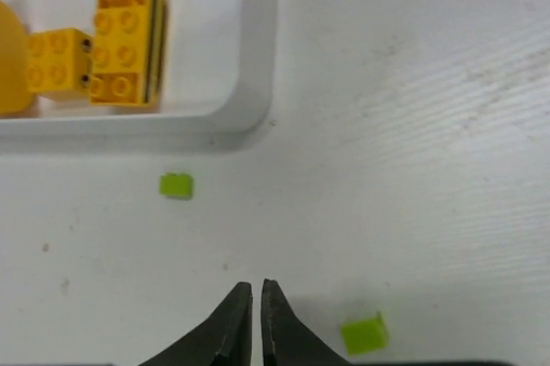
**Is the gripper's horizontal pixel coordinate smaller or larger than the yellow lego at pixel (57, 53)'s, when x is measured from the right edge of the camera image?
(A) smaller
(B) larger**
A

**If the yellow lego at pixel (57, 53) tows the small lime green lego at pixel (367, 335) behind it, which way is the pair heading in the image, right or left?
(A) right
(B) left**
B

